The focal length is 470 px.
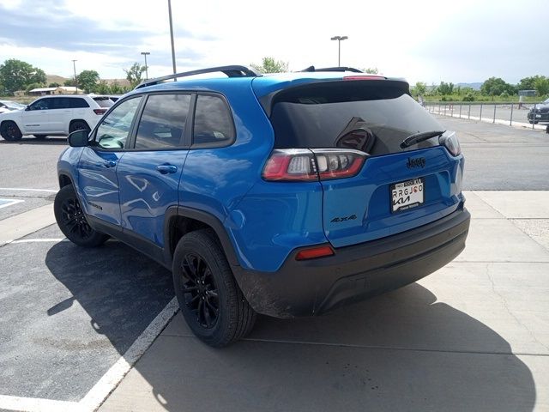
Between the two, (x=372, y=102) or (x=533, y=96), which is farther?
(x=533, y=96)

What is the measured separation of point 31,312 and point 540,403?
3626 millimetres

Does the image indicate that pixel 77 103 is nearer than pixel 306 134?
No

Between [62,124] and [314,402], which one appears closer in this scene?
[314,402]

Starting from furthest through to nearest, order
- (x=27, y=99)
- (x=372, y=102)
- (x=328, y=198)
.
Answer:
(x=27, y=99), (x=372, y=102), (x=328, y=198)

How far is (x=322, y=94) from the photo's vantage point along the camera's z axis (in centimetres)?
279

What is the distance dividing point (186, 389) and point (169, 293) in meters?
1.43

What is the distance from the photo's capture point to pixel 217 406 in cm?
260

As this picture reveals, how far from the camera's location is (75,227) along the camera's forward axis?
17.5 feet

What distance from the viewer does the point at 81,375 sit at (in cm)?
292

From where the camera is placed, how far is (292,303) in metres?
2.59

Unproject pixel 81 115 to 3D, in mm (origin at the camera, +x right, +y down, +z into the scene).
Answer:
(-6960, -3271, 17031)

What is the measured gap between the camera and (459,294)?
151 inches

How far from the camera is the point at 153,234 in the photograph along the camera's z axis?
3.64 metres

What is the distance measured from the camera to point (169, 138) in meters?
3.43

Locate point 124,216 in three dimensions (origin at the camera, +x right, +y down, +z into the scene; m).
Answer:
(-1.27, 0.09, 4.00)

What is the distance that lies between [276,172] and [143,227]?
5.38 ft

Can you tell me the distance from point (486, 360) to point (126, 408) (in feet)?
7.12

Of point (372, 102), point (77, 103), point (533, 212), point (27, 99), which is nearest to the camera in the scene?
point (372, 102)

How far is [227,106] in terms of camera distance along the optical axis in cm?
297

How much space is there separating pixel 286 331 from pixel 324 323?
11.9 inches

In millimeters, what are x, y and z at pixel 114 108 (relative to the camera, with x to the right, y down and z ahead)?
(-1489, -906, 4387)

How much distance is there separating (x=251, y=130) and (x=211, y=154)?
0.35 metres
